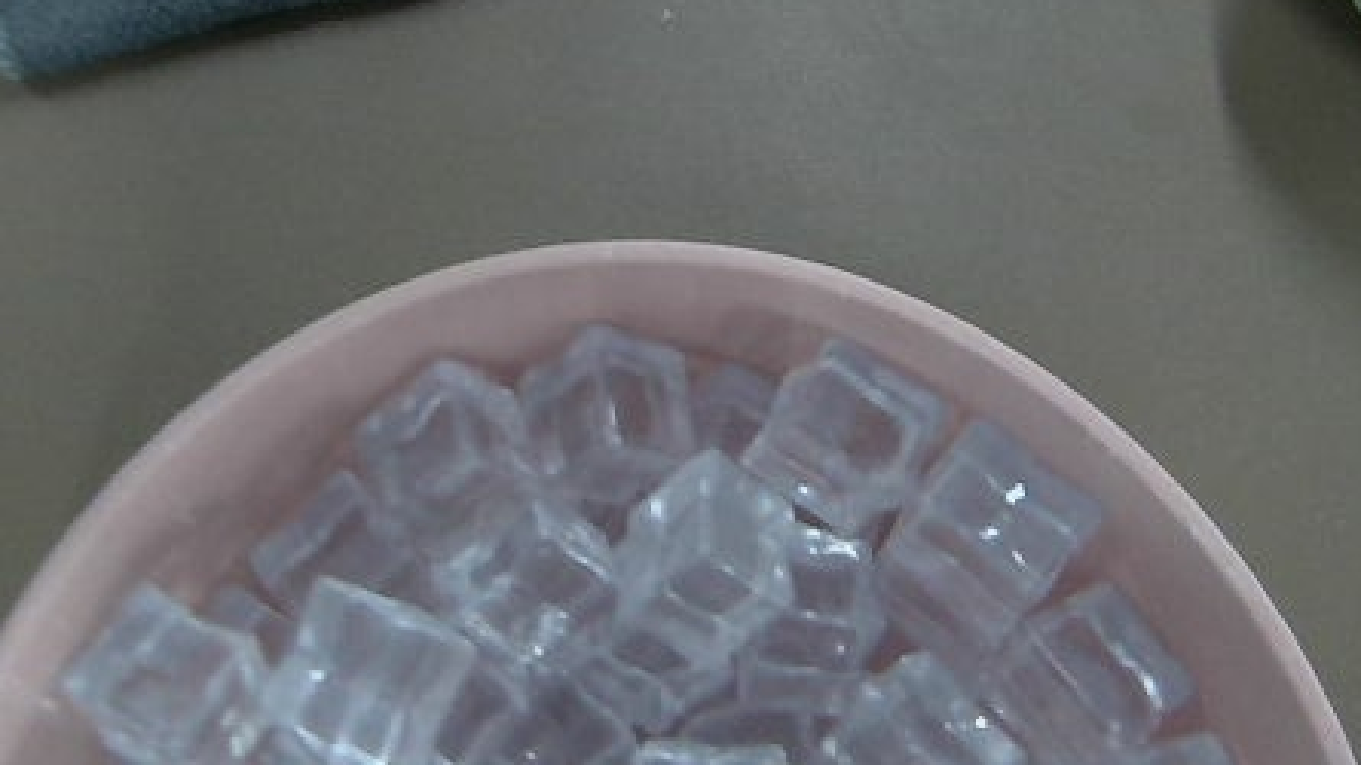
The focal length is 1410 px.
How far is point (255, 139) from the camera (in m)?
0.327
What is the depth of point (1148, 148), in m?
0.321
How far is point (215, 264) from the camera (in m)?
0.318
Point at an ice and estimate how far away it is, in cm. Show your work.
Pixel: (845, 442)
Opposite edges: (802, 506), (888, 368)
Apparent size = √((888 − 802)² + (506 − 368)²) = 163 px
Physical size ≈ 2.7 cm
Distance = focal length × physical size / apparent size = 1410 × 2.7 / 163 = 23.4 cm
